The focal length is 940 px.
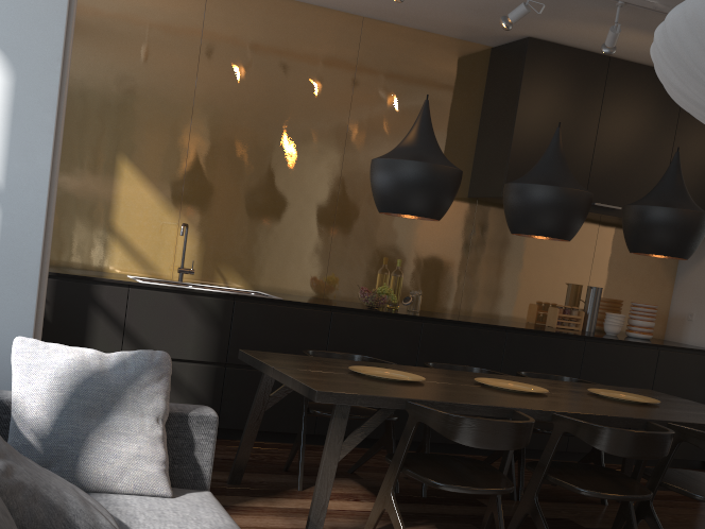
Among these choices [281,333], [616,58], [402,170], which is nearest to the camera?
[402,170]

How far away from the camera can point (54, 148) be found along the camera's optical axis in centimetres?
319

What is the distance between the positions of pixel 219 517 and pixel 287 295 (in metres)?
3.63

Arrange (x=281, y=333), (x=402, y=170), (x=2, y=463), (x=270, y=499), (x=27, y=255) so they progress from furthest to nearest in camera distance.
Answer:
1. (x=281, y=333)
2. (x=270, y=499)
3. (x=402, y=170)
4. (x=27, y=255)
5. (x=2, y=463)

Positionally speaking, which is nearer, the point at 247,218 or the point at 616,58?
the point at 247,218

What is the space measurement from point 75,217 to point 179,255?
0.70 m

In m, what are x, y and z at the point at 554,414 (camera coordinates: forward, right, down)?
(3.96, 0.85, 0.63)

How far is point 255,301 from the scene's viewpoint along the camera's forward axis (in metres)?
5.61

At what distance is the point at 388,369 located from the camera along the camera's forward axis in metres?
4.48

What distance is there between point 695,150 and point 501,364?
7.26 feet

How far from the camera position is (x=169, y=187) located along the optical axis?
238 inches

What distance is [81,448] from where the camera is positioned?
2.55m

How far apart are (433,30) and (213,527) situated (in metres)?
4.84

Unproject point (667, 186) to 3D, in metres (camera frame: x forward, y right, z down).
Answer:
(4.77, 1.53, -0.37)

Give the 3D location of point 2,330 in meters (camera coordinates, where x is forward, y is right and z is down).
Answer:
(3.03, -1.15, 0.22)

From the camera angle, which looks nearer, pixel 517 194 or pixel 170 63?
pixel 517 194

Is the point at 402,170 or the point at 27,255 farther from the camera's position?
the point at 402,170

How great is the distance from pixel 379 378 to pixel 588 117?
10.7ft

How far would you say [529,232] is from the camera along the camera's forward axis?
444cm

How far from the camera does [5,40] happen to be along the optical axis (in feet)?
9.80

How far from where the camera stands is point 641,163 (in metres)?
6.87

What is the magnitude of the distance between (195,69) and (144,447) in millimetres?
3882

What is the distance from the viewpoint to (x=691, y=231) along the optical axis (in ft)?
15.3
